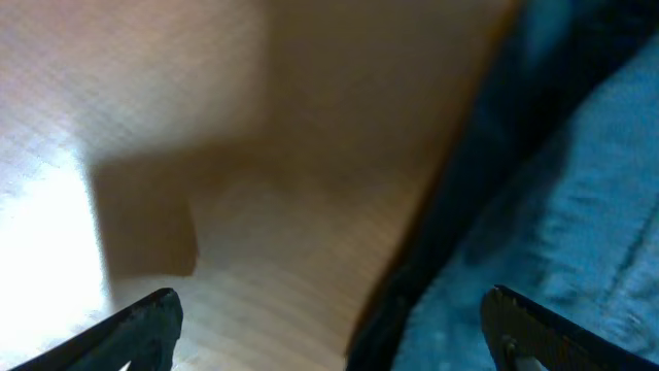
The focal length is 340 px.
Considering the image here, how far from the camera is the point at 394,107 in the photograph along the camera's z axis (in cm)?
11.9

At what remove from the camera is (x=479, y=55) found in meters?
0.125

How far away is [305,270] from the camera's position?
12.2cm

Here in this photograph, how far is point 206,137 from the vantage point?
0.328 feet

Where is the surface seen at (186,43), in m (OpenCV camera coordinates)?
(-0.040, -0.040, 0.092)

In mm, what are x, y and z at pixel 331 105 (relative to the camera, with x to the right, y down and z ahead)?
(0, -27, 111)

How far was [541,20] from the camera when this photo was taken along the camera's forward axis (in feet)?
0.426

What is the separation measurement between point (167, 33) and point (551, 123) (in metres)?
0.148

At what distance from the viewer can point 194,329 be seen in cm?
11.3

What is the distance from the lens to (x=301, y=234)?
4.66 inches

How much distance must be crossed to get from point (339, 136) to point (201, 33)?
51mm

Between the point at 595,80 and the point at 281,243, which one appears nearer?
the point at 281,243

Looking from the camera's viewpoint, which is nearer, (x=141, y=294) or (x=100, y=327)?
(x=100, y=327)

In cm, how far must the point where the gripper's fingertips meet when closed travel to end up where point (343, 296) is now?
3.7

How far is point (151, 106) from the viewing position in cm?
9.3

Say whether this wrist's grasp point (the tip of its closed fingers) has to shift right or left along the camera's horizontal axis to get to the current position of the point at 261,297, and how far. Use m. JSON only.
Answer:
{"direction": "left", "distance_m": 0.024}

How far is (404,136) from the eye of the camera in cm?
12.3

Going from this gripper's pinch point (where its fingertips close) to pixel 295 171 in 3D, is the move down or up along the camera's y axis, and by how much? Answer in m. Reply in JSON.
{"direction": "up", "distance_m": 0.039}

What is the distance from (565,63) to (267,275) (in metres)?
0.147

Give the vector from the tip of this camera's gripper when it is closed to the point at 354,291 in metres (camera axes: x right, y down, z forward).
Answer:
(0.010, 0.008, 0.037)

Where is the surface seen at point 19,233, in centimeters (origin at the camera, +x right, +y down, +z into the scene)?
(-8.5, 1.3, 9.0)

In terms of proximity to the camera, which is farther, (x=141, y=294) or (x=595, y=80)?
(x=595, y=80)

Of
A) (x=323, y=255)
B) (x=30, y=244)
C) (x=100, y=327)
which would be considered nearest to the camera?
(x=100, y=327)

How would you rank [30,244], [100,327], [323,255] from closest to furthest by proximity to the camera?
[100,327]
[30,244]
[323,255]

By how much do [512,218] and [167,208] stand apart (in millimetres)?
132

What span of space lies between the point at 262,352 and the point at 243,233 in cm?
4.9

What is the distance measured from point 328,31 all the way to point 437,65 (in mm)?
42
